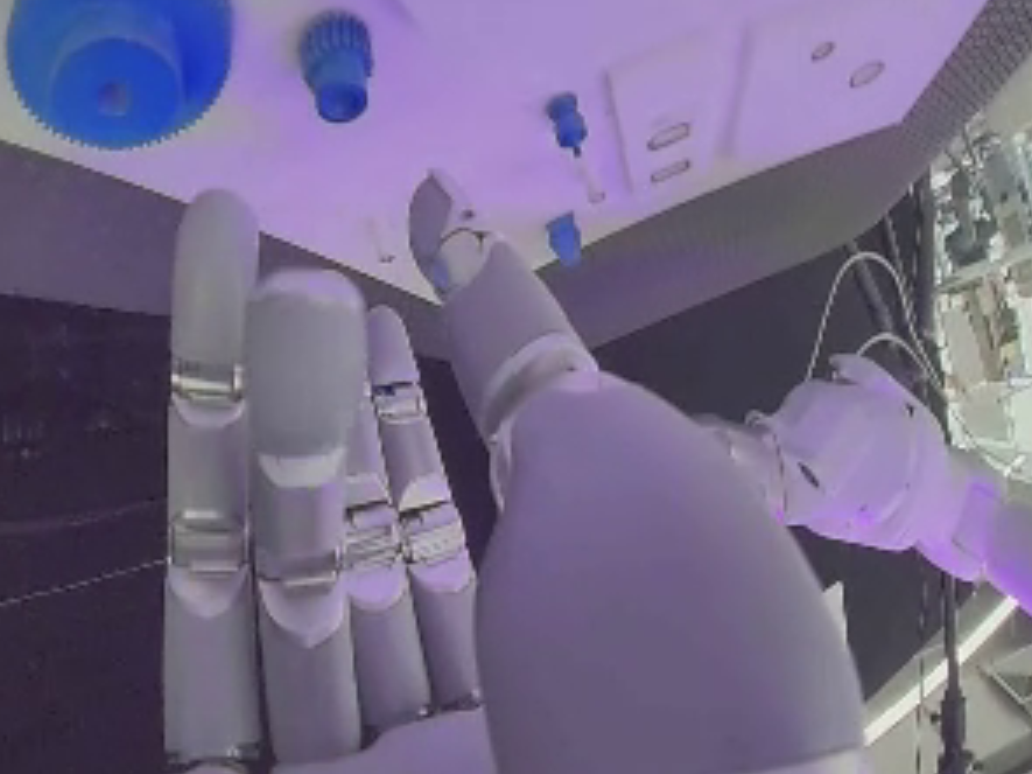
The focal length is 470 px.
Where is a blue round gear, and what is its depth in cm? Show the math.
Position in the image: (337, 57)
Endpoints: (335, 12), (335, 120)
Apparent size = 120 - 12 = 108 px
Actual size ≈ 2.8 cm
Distance = focal length · actual size / apparent size = 470 · 2.8 / 108 = 12.2 cm
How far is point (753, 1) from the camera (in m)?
0.147
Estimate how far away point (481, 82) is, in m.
0.163
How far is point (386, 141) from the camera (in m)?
0.177
